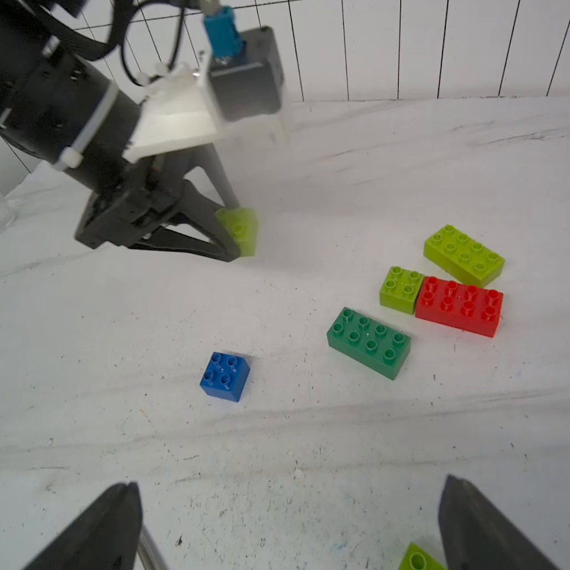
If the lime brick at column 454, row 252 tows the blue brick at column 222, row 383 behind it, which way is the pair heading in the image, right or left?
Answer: right
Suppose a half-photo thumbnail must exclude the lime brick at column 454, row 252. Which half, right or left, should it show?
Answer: left
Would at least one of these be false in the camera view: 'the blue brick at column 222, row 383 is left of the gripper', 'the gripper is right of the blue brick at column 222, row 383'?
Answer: no
